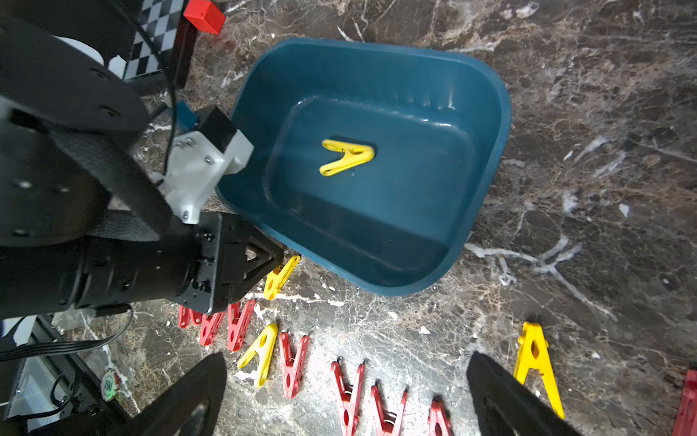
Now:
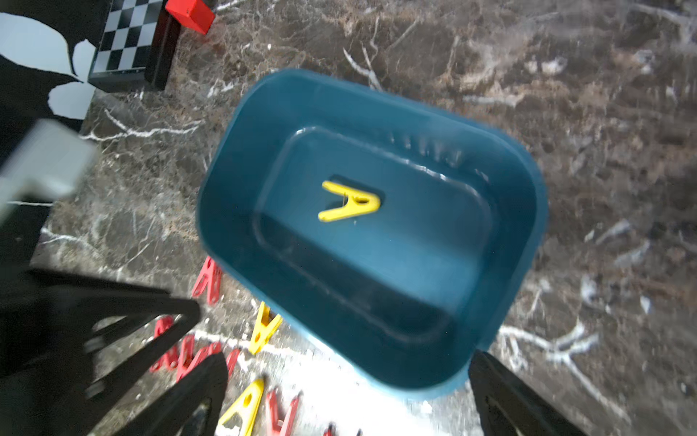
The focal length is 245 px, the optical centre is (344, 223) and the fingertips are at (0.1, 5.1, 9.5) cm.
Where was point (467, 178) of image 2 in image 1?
[451, 118]
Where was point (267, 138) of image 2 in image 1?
[272, 110]
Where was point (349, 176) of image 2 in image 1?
[345, 135]
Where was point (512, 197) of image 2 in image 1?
[488, 122]
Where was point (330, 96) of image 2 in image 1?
[324, 58]
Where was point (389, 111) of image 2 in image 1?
[376, 61]
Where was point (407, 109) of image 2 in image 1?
[390, 53]
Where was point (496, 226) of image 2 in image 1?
[477, 155]
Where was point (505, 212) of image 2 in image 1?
[486, 141]
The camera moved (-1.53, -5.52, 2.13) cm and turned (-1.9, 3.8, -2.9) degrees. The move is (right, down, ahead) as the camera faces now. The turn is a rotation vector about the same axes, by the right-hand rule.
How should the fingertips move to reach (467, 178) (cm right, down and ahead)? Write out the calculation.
Same point in image 1: (451, 118)
Lens distortion: small, but non-square pixels can throw off triangulation
Estimated depth ≈ 20.2 cm
Right of the camera ≈ 10.2 cm
Down from the camera ≈ -3.5 cm
From the fingertips = (right, down, depth) - fingertips = (10.2, -3.5, 20.2) - (0.1, 5.1, 9.5) = (10.1, -8.6, 10.7) cm
Between the fingers? no
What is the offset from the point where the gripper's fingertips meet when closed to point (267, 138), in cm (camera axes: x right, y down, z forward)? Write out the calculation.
Same point in image 1: (272, 110)
Lens distortion: small, but non-square pixels can throw off triangulation
Estimated depth ≈ 24.9 cm
Right of the camera ≈ -7.8 cm
Down from the camera ≈ -8.1 cm
From the fingertips = (right, down, depth) - fingertips = (-7.8, -8.1, 24.9) - (0.1, 5.1, 9.5) = (-7.9, -13.2, 15.4) cm
Between the fingers? no
